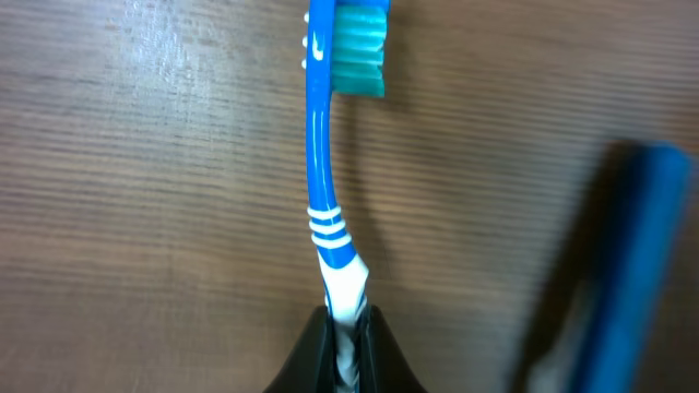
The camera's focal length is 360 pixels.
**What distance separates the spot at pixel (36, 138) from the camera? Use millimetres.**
100 millimetres

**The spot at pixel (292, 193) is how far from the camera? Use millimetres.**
106 millimetres

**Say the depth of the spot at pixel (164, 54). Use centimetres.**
9.6 centimetres

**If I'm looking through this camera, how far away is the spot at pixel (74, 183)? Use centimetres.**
10.3 centimetres

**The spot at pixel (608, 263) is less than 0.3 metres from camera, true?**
yes

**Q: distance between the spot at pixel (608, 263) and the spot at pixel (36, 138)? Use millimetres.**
173 millimetres

